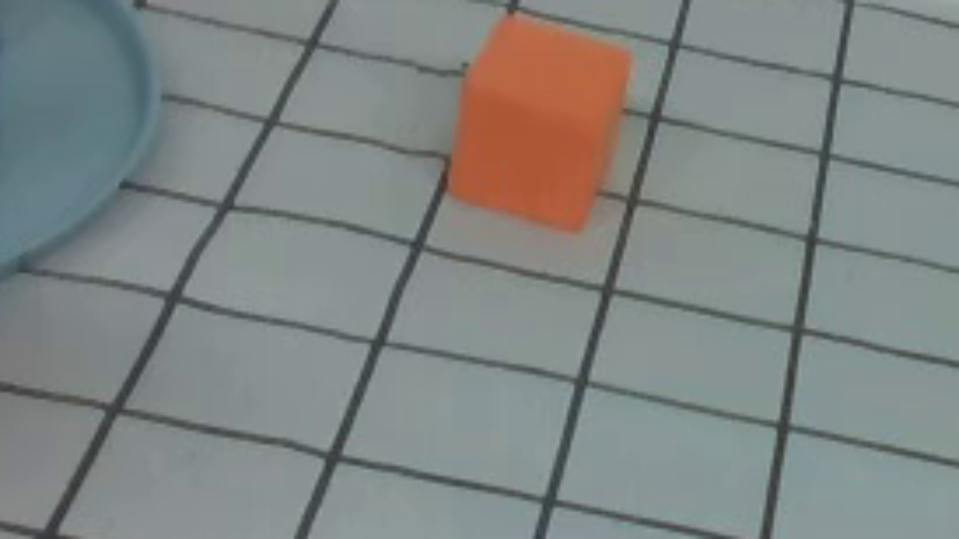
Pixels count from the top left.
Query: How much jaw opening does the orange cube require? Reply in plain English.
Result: To grasp the orange cube, the gripper must open about 38 mm.
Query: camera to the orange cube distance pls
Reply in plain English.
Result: The orange cube appears at a camera distance of 514 mm.
